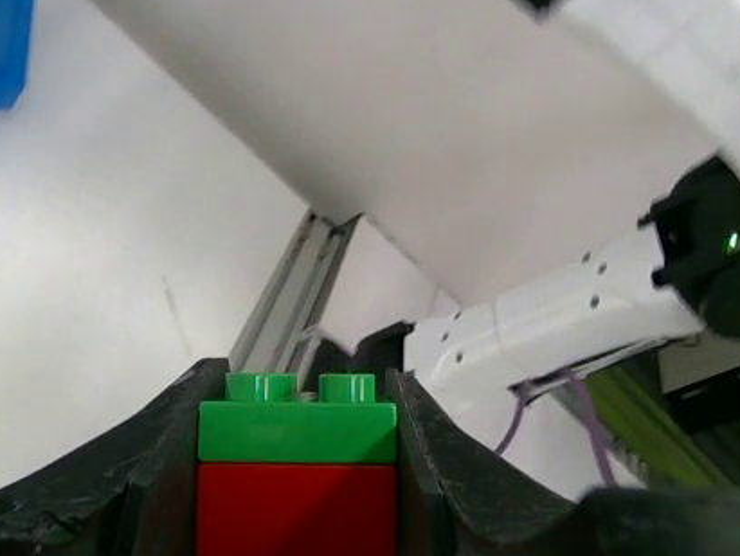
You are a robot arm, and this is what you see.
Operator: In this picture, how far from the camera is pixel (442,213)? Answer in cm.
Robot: roughly 80 centimeters
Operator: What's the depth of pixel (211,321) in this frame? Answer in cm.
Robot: roughly 61 centimeters
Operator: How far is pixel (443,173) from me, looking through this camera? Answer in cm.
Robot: roughly 77 centimeters
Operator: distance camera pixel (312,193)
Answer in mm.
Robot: roughly 816 millimeters
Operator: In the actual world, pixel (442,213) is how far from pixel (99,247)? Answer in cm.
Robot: roughly 38 centimeters
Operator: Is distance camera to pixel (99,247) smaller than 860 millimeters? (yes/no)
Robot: yes
